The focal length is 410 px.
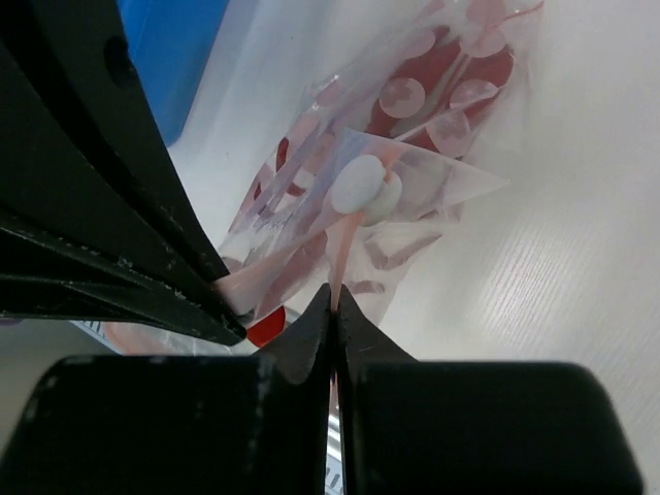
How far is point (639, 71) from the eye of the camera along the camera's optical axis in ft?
1.007

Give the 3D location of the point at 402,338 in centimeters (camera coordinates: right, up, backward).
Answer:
(6.6, -9.4, -38.3)

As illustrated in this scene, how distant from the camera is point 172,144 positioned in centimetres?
41.8

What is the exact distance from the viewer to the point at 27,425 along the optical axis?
0.033 m

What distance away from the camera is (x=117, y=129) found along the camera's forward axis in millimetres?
70

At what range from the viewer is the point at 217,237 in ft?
1.373

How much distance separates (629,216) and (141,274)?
0.360 metres

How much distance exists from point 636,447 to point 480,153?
0.281 metres

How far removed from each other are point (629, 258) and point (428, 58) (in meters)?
0.229

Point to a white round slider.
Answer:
[361, 185]

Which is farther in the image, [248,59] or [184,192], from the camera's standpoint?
[248,59]

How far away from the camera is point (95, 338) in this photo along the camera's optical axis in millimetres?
486

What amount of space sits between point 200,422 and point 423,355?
37.1 centimetres

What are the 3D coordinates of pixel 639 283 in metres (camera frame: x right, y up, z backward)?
(0.246, -0.036, -0.321)

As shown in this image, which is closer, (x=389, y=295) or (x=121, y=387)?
(x=121, y=387)

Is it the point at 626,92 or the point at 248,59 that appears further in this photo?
the point at 248,59

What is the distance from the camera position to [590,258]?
1.079 ft

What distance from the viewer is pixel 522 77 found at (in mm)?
330
